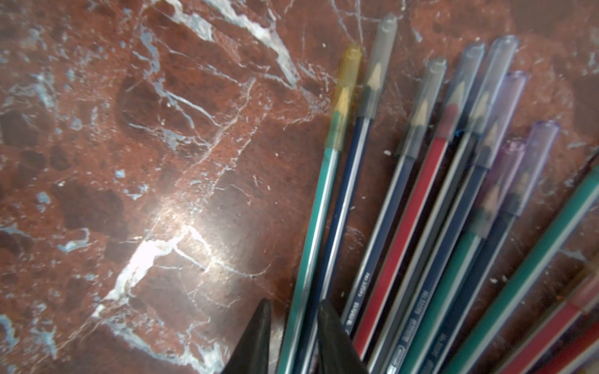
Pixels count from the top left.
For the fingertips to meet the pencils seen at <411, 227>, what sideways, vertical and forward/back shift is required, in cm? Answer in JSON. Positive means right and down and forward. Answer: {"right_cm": 5.6, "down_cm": -2.7, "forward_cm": 2.1}
